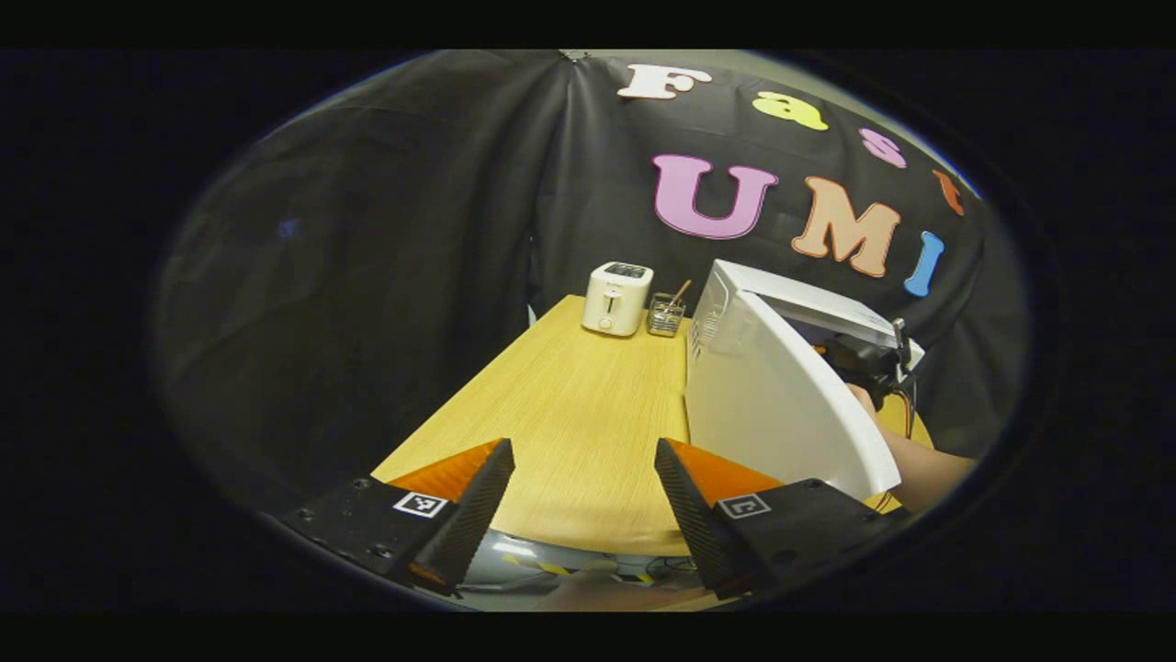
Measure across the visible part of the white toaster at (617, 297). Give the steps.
True size: about 11.9 cm
Edge pixels: (587, 291), (644, 304)
Size in the image = sqrt((644 - 587)^2 + (304 - 291)^2) = 58 px
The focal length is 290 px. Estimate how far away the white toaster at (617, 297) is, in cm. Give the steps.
Distance = focal length * true size / size in the image = 290 * 11.9 / 58 = 59.5 cm
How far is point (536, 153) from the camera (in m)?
0.595
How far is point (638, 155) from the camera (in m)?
0.607
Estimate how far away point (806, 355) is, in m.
0.194
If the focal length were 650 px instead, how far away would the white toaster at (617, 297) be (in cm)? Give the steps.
Distance = focal length * true size / size in the image = 650 * 11.9 / 58 = 133.4 cm
